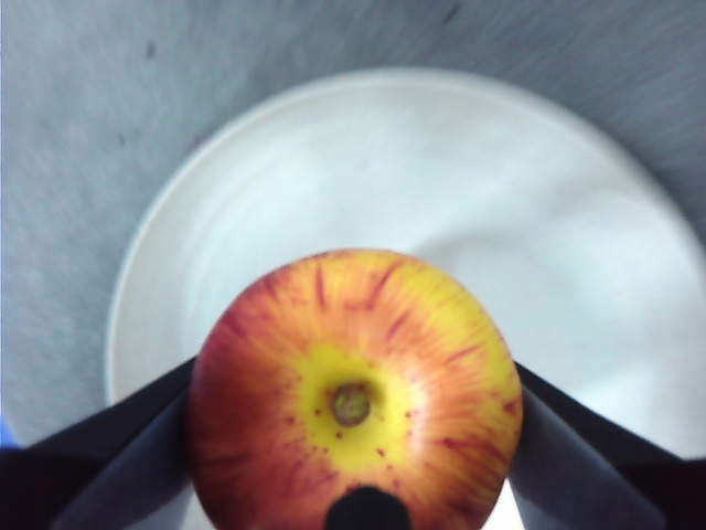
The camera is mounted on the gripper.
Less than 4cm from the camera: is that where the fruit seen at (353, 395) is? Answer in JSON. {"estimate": false}
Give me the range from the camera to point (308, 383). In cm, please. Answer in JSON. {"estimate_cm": 8.8}
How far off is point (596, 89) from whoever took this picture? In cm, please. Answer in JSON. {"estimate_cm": 17.0}
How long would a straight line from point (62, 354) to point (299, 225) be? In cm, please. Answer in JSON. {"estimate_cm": 11.9}
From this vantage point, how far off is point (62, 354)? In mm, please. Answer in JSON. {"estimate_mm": 213}
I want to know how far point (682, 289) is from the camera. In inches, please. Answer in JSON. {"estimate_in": 6.0}
